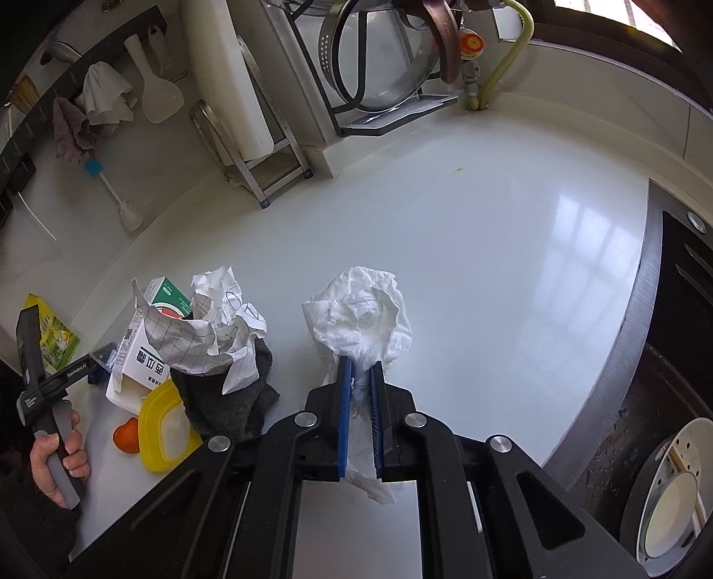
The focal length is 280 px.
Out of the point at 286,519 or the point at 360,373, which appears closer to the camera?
the point at 286,519

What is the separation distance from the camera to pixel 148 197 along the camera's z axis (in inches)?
14.61

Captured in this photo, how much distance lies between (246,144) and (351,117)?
0.424ft

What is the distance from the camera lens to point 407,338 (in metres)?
0.145

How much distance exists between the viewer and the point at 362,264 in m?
0.207

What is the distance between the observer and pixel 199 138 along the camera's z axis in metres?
0.374

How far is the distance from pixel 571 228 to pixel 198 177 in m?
0.569

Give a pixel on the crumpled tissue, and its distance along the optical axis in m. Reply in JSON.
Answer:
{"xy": [361, 312], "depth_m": 0.139}

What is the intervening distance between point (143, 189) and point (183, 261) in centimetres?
21.9

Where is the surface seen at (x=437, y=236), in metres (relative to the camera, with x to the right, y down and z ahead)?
(0.061, -0.052, 0.201)

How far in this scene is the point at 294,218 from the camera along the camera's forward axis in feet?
0.917

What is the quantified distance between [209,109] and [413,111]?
0.756ft

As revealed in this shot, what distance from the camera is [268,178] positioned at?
31.5 centimetres

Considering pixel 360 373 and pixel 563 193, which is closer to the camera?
pixel 360 373

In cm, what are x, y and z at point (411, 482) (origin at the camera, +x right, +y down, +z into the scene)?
(2.6, 8.7, 11.1)

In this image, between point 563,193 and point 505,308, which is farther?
point 563,193

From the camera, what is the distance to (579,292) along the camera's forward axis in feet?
0.448

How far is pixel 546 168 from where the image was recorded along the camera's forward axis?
0.711 feet
